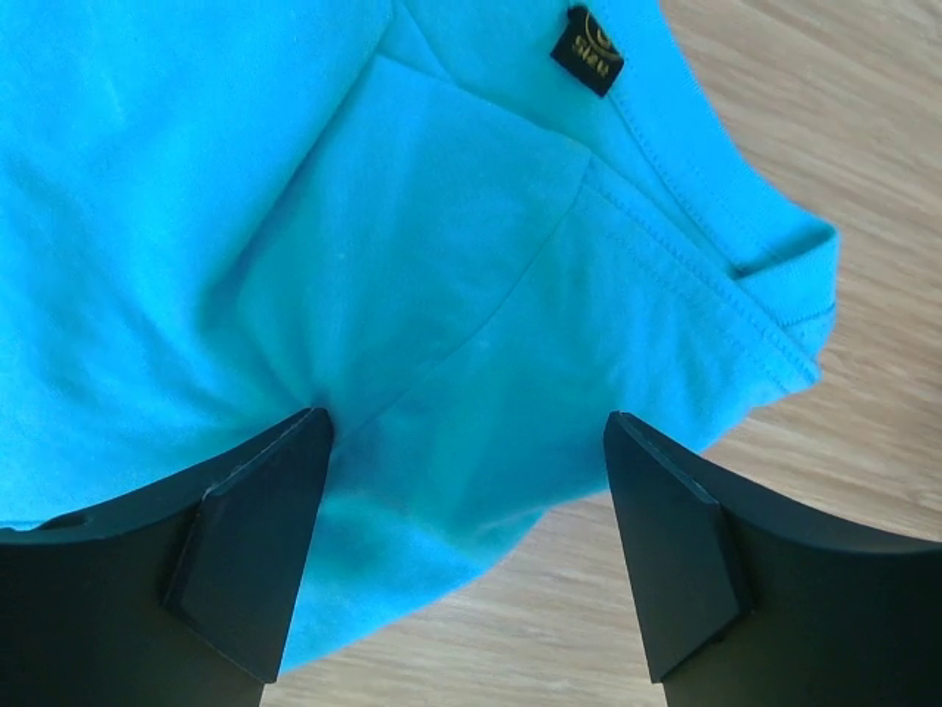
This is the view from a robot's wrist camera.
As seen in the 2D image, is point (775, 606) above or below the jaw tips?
Below
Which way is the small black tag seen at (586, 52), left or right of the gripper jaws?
Right
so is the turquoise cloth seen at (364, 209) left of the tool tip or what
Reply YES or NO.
YES
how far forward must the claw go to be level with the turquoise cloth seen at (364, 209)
About 3.3 centimetres
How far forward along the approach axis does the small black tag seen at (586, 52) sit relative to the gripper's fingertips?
About 6.3 centimetres
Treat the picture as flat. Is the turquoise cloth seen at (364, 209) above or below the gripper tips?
Above
